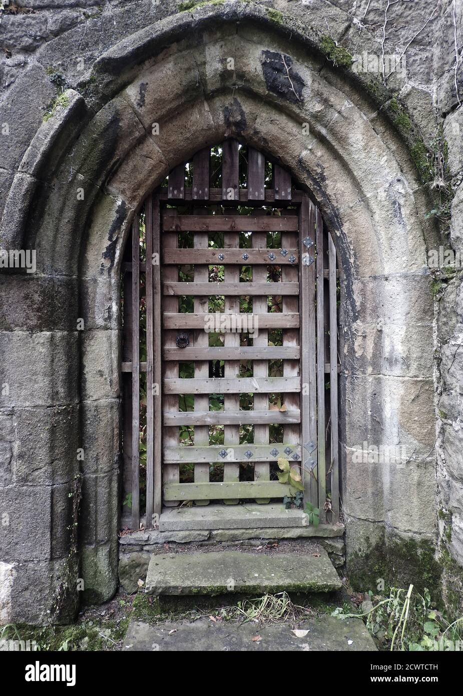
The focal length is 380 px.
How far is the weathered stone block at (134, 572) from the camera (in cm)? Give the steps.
Edges: (134, 551), (134, 592)
True size ≈ 25.3 cm
Size in pixels = 592 - 551 = 41 px
Distance = focal length * true size / size in pixels = 380 * 25.3 / 41 = 234.5 cm
